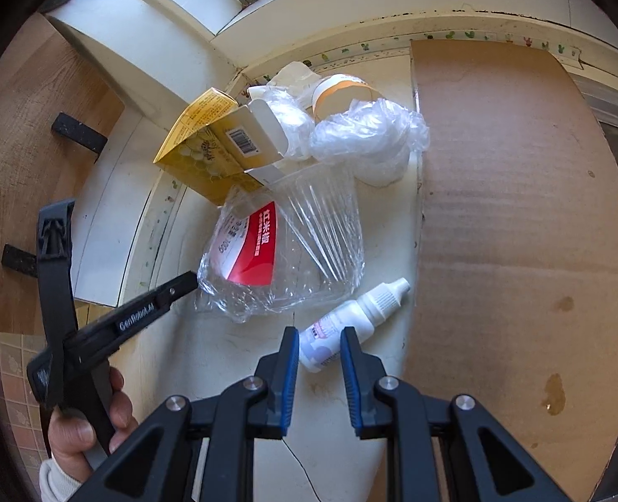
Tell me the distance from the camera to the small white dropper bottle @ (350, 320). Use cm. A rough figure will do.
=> About 13 centimetres
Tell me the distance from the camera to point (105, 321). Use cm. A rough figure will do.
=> About 12 centimetres
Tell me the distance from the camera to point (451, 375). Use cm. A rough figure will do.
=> About 10 centimetres
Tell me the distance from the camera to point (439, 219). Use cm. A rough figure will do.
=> About 13 centimetres
